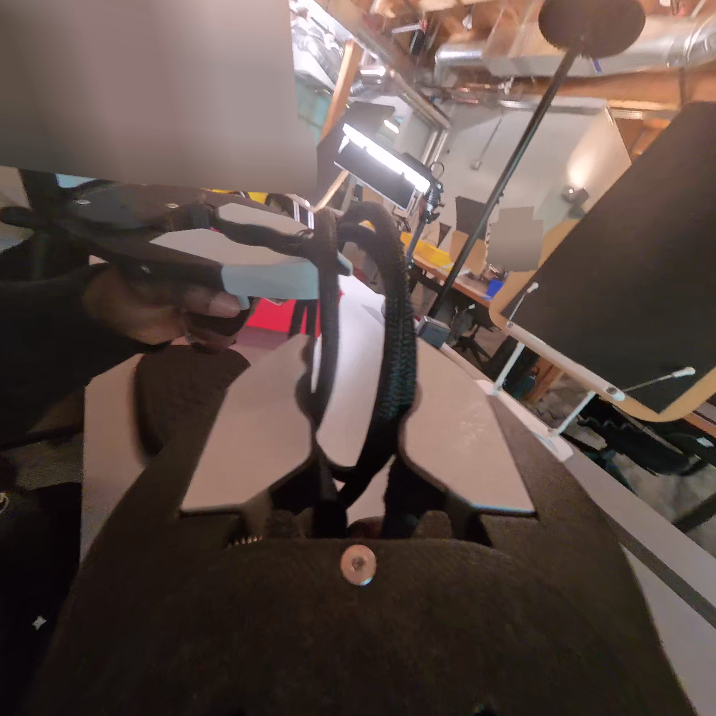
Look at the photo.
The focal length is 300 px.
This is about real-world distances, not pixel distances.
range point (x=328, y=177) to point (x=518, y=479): 1.291 metres.
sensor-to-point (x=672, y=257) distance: 0.454 metres.
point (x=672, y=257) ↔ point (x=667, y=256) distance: 0.007 metres.
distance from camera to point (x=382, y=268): 0.088 metres.
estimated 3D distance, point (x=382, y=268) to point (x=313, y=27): 6.793 metres.
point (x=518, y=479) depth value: 0.068 metres.
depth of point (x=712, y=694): 0.288 metres.
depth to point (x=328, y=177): 1.136 metres.
